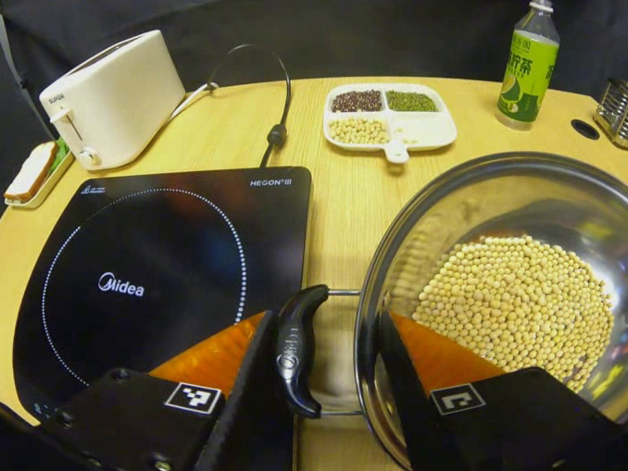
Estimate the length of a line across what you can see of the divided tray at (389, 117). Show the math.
True size ≈ 15.7 cm
Edges: (323, 121), (456, 125)
Apparent size = √((456 - 323)² + (125 - 121)²) = 133 px
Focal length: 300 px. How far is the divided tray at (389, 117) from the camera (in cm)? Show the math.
Depth = focal length · true size / apparent size = 300 · 15.7 / 133 = 35.4 cm
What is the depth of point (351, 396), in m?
0.15
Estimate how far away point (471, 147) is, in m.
0.31
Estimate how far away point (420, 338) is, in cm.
10.9
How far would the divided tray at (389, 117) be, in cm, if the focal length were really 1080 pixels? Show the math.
Depth = focal length · true size / apparent size = 1080 · 15.7 / 133 = 127.5 cm
